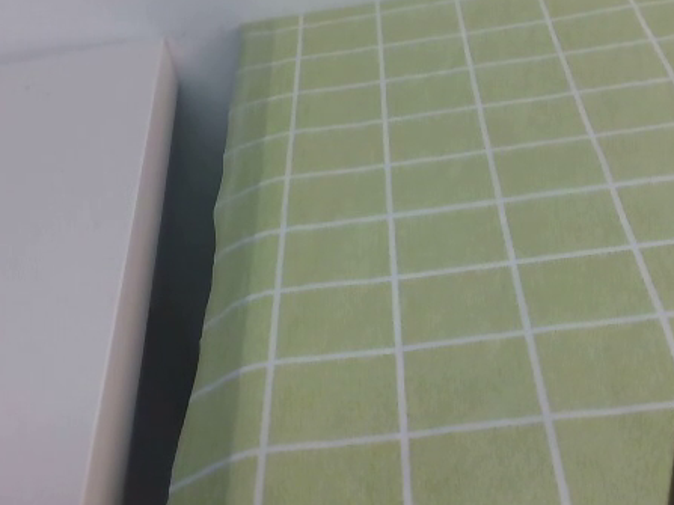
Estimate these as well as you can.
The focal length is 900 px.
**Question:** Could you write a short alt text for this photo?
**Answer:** A green fabric surface with a white grid pattern beside a plain white ledge-like object.

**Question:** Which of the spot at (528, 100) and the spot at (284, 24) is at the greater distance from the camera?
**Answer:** the spot at (284, 24)

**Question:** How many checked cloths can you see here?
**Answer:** There is one checked cloth.

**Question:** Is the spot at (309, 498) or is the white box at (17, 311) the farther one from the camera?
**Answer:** the white box at (17, 311)

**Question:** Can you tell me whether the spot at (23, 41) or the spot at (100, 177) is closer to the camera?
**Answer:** the spot at (100, 177)

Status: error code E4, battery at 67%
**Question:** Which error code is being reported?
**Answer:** Error code E4.

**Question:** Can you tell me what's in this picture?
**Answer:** The picture shows a green cloth with white grid lines covering most of the view, with a smooth white surface along the left side and a dark gap between them.

